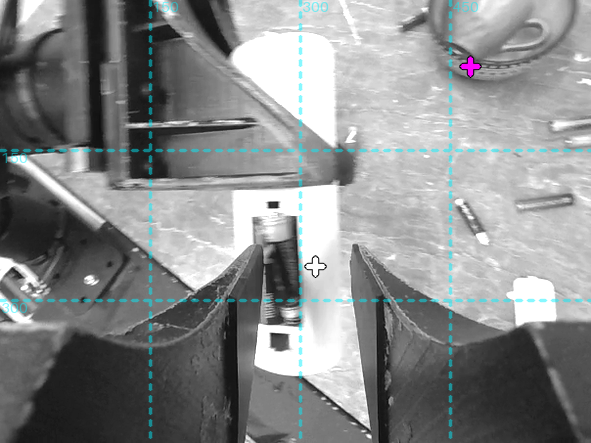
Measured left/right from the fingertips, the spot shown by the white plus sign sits 4 mm to the right.
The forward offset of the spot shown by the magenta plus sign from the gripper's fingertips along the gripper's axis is 201 mm.
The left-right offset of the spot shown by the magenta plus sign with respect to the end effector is 133 mm to the right.
